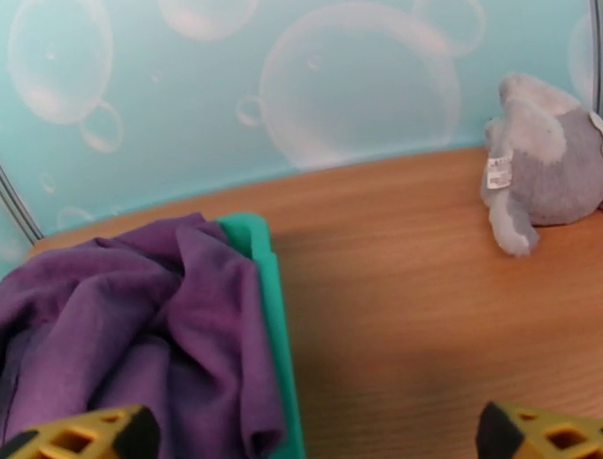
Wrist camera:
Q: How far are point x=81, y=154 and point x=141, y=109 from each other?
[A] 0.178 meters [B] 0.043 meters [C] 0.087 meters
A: [A] 0.178 meters
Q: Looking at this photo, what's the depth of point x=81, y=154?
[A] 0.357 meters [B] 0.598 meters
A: [B] 0.598 meters
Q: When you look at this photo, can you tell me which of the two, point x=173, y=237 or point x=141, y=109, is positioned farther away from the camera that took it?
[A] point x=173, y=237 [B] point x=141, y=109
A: [B] point x=141, y=109
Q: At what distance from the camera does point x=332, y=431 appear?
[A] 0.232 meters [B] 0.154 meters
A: [A] 0.232 meters
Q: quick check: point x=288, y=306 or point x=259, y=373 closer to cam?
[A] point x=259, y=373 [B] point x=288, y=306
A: [A] point x=259, y=373
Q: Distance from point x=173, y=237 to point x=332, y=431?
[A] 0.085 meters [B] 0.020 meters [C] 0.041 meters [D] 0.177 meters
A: [D] 0.177 meters
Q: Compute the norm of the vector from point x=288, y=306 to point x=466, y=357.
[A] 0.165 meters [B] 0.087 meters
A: [A] 0.165 meters
